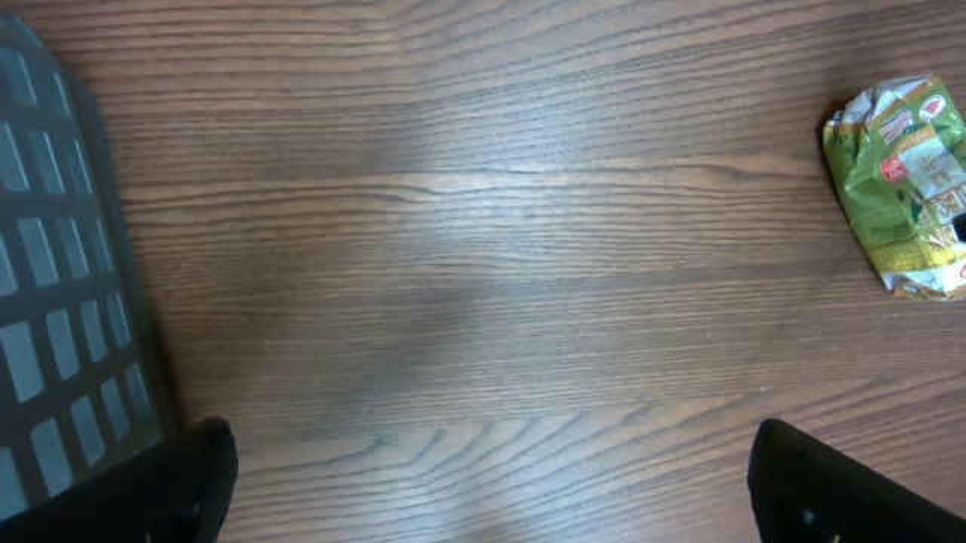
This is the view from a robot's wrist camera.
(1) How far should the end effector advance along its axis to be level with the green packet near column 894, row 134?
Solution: 0.224 m more.
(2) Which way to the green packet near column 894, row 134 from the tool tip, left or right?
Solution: Easy: right.
